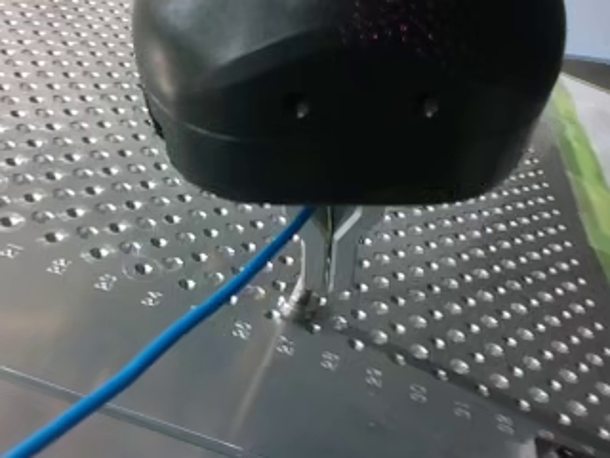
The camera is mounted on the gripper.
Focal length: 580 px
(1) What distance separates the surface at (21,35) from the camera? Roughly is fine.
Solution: The surface at (21,35) sits about 38 cm away.
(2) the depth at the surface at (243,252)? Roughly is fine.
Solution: It's roughly 28 cm from the lens.
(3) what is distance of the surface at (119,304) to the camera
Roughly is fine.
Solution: It's about 23 cm away.
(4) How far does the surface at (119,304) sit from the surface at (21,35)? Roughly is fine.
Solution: About 24 cm apart.
